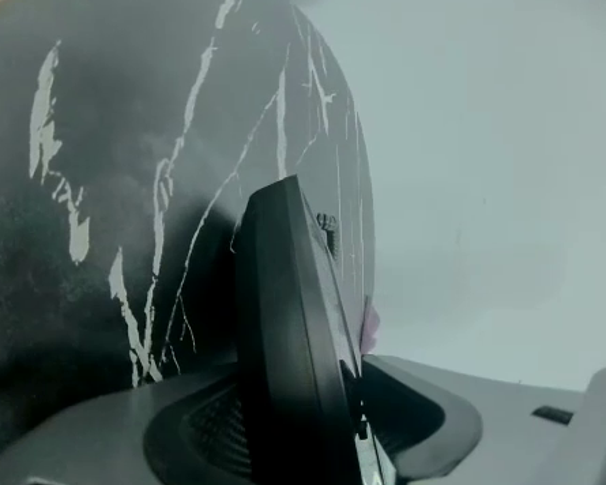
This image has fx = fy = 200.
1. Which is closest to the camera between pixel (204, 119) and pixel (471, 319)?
pixel (204, 119)
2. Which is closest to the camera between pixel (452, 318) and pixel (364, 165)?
pixel (364, 165)
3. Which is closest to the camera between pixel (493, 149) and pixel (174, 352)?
pixel (174, 352)
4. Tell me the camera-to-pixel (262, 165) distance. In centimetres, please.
12.2 centimetres
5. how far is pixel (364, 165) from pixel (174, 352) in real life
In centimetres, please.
48.9 centimetres
